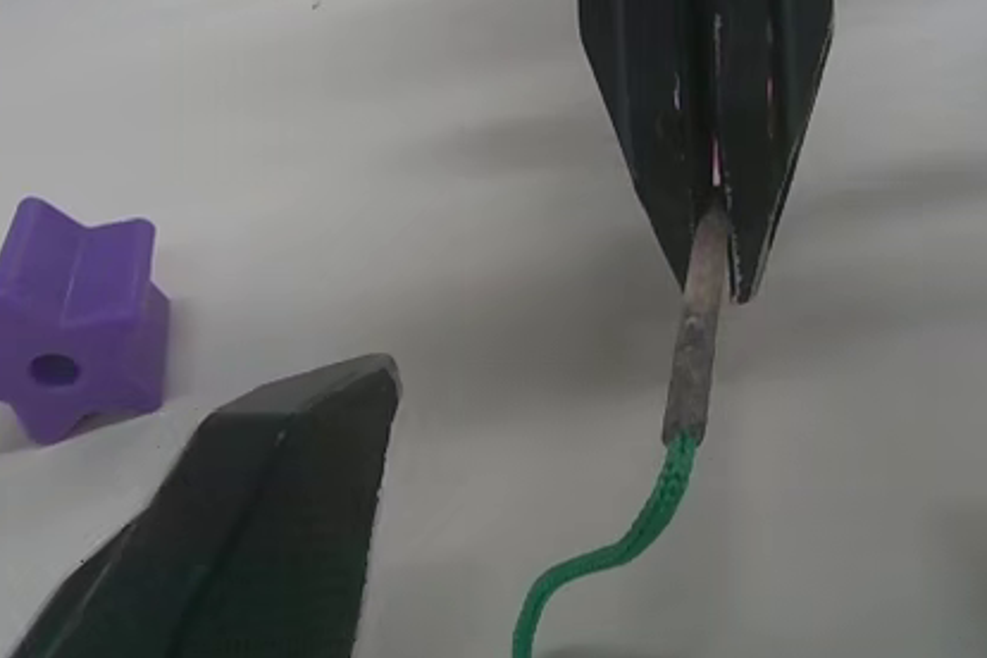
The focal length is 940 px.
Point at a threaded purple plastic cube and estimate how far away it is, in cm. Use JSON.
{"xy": [58, 337], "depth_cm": 15.2}
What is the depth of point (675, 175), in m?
0.117
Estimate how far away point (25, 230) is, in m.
0.161
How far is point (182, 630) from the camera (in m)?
0.059
